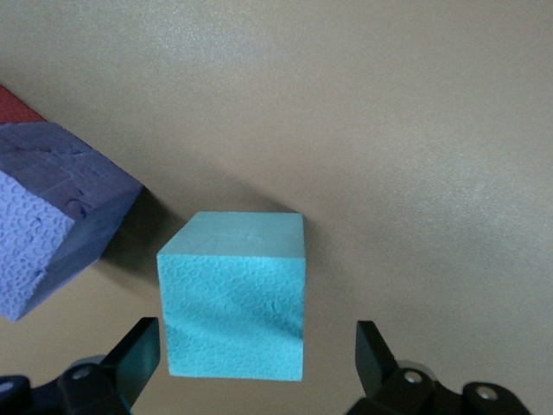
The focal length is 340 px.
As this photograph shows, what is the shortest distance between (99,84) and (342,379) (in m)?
0.227

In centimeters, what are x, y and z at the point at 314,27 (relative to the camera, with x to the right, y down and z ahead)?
(1.7, -9.0, 16.2)

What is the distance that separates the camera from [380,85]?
168mm

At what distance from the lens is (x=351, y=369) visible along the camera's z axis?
8.52 inches

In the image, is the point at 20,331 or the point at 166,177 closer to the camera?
the point at 166,177

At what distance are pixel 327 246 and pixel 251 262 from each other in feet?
0.240

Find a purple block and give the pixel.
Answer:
(52,225)

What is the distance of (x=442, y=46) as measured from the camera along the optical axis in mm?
162

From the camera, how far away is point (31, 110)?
177 mm

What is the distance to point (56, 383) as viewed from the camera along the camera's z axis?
10.2cm

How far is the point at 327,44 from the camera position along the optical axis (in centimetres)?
16.4

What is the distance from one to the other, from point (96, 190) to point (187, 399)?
0.159 metres

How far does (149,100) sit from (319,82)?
0.291 ft

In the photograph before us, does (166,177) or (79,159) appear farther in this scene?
(166,177)

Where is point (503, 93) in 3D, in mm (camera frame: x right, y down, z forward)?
(113, -59, 167)

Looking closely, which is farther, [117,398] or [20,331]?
[20,331]

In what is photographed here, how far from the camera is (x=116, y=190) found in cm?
16.4

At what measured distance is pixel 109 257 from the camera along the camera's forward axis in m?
0.201

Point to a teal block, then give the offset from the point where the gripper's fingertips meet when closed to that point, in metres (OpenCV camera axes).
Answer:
(235, 297), offset (-0.007, -0.027, -0.028)
